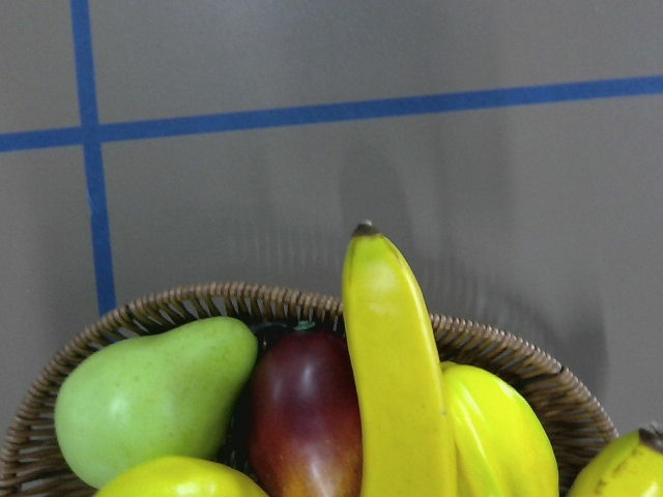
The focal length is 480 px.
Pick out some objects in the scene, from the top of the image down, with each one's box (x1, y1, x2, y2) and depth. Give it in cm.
1. yellow banana: [342, 223, 457, 497], 16.4 cm
2. brown wicker basket: [0, 282, 616, 496], 22.5 cm
3. green pear: [55, 317, 258, 489], 18.9 cm
4. yellow banana: [442, 361, 559, 497], 18.3 cm
5. yellow banana: [568, 422, 663, 497], 17.3 cm

